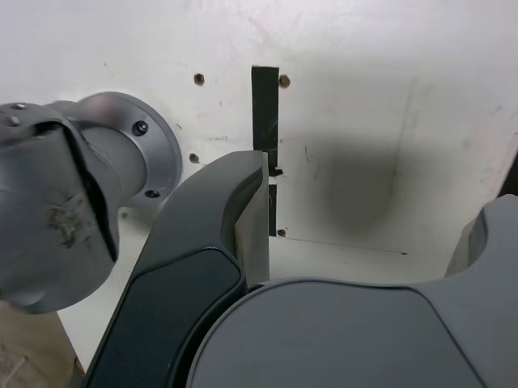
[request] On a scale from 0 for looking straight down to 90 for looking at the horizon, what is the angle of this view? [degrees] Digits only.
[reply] 33
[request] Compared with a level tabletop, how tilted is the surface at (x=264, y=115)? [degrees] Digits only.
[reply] 0
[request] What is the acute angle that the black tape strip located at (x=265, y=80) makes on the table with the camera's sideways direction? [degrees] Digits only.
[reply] 87
